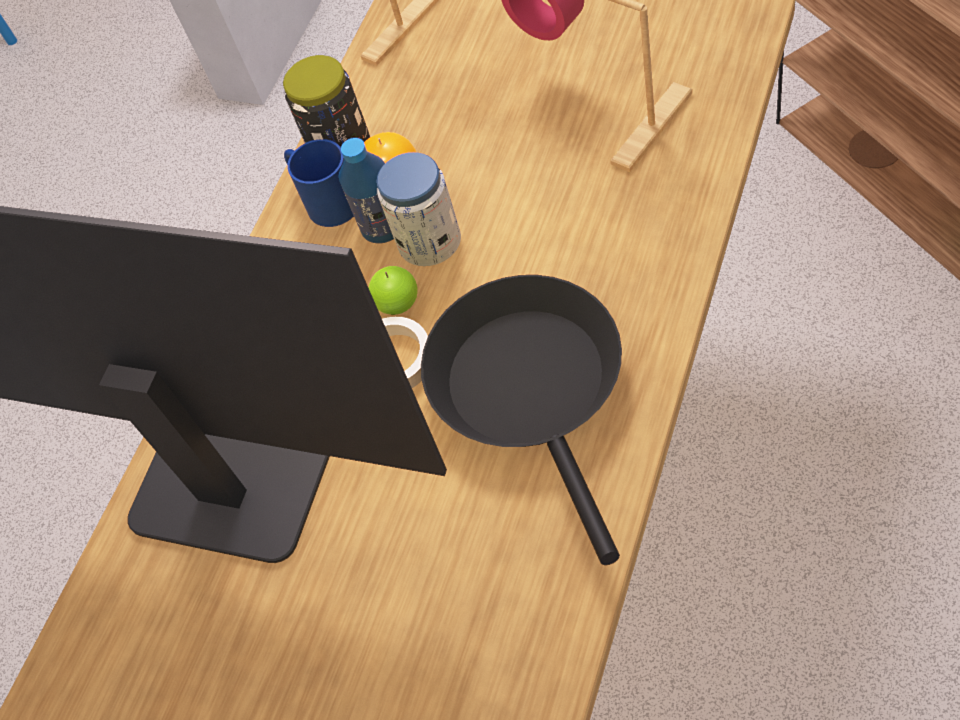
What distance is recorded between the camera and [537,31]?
1.606m

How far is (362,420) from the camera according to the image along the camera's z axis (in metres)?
1.160

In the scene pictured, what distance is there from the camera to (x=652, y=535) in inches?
81.00

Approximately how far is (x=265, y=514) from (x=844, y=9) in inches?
56.46

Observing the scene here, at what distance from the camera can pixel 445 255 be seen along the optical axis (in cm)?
154.5

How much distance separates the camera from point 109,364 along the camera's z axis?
120.5 centimetres

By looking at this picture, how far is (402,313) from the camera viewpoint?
1.525 metres

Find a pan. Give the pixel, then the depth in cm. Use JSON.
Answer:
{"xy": [527, 373], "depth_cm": 144.0}

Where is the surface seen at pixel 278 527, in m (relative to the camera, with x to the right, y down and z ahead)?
(-0.233, 0.194, 1.380)

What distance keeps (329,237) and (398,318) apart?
196 mm

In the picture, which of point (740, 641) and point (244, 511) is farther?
point (740, 641)

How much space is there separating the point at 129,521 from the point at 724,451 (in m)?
1.103

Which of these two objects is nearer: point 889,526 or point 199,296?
point 199,296

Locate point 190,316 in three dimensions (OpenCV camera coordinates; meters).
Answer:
(-0.260, -0.039, 1.069)

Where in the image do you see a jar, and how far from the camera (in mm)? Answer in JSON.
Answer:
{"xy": [323, 101], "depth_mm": 1556}

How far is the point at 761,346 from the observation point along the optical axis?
7.280 feet

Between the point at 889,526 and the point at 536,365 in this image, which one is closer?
the point at 536,365

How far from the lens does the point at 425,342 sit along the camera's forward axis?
144.0 centimetres

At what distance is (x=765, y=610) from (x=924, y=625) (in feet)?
0.809
